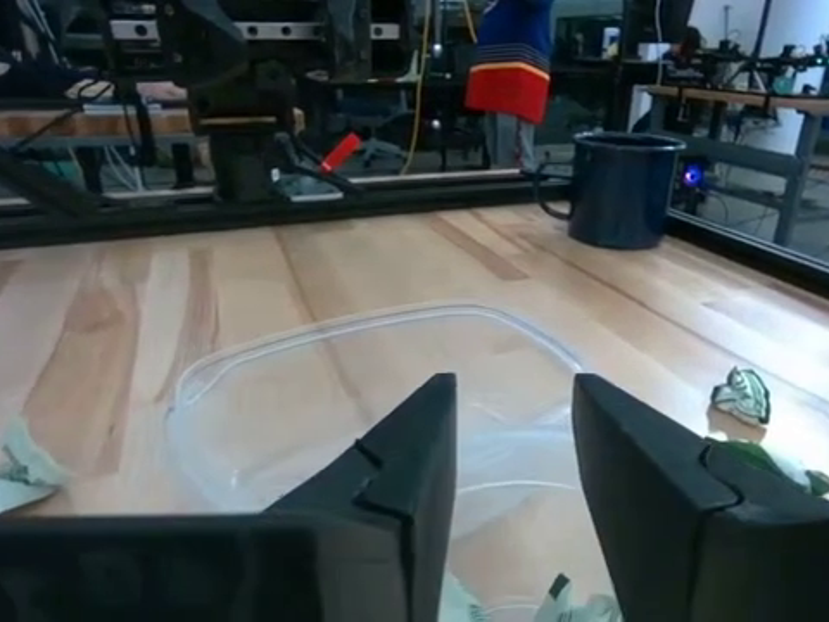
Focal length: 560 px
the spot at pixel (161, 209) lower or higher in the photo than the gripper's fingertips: higher
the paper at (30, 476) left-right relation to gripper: left
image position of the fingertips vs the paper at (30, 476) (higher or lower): higher
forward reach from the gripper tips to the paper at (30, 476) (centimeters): 7
